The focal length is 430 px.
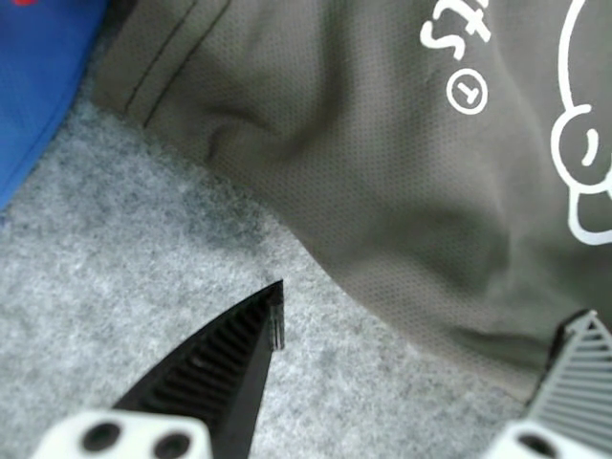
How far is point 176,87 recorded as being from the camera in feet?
0.396

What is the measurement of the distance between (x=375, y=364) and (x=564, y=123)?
98 millimetres

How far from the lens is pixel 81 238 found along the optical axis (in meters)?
0.127

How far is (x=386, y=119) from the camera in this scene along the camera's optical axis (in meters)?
0.122

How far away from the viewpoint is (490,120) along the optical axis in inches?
5.15

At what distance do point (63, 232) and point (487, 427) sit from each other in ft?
0.488

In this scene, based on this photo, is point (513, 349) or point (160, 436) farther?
point (513, 349)

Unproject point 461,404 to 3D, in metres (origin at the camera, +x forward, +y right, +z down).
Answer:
(0.145, 0.054, 0.060)

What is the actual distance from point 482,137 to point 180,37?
9.0 cm

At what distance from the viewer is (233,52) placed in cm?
11.8

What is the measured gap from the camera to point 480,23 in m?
0.126

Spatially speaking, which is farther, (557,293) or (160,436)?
(557,293)

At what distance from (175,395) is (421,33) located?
0.111 meters

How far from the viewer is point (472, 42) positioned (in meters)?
0.126

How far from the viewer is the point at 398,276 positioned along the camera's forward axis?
12.5 cm

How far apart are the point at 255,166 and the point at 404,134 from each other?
4.3cm

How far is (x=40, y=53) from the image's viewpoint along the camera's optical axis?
0.365ft

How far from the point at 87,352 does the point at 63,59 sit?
83 mm

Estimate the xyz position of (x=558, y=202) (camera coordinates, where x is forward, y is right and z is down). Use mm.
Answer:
(141, 84, -7)

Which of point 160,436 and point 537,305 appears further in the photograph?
point 537,305

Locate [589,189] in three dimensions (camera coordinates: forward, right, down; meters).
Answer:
(0.143, 0.095, -0.011)
